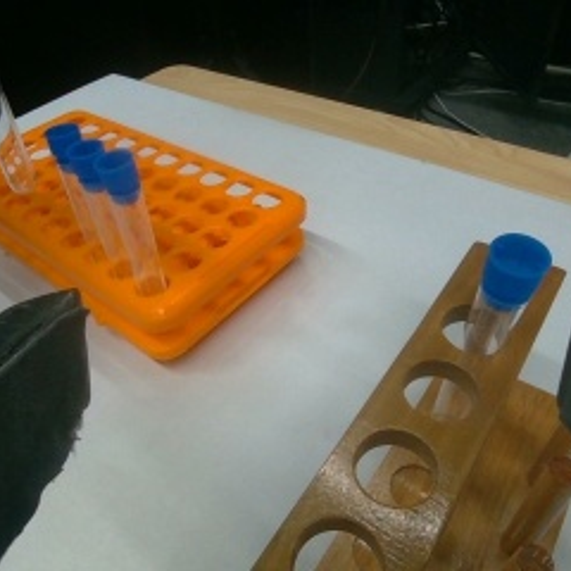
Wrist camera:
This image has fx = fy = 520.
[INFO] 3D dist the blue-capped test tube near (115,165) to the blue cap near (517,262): 15.9 centimeters.
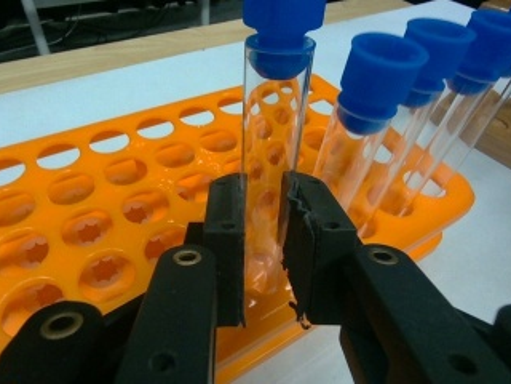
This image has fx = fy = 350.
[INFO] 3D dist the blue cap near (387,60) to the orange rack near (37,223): 12.2 centimeters.
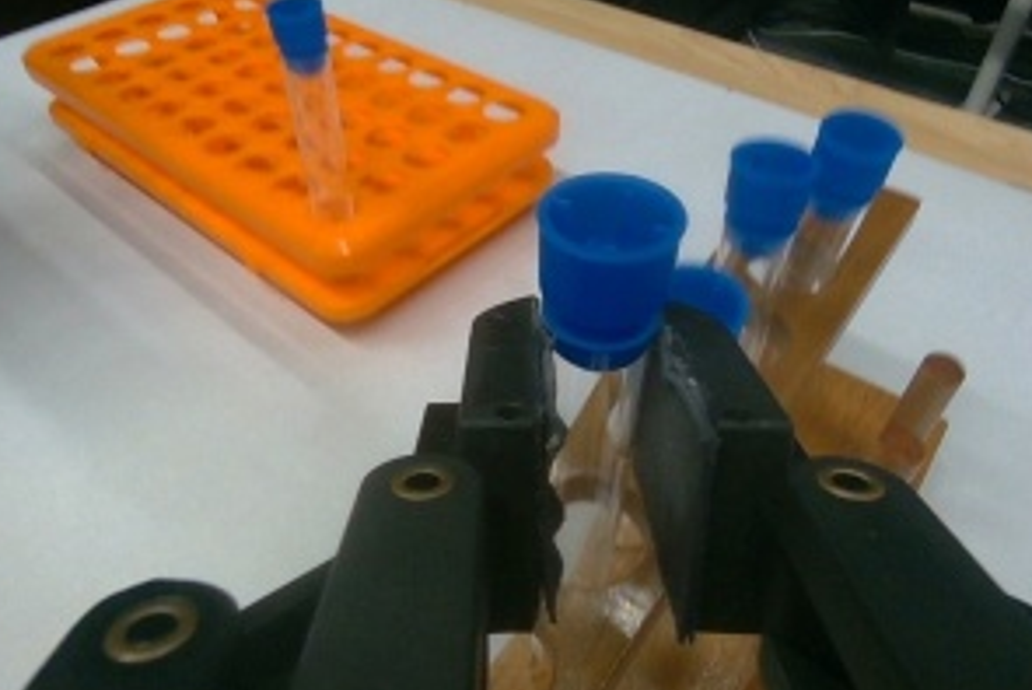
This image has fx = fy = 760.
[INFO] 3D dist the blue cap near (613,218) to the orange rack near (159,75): 33.2 centimeters.
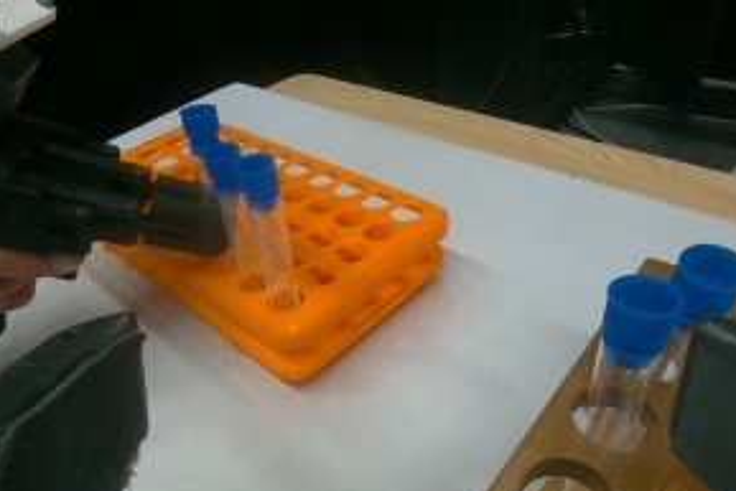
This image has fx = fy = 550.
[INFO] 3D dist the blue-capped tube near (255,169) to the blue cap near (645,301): 14.7 centimeters.
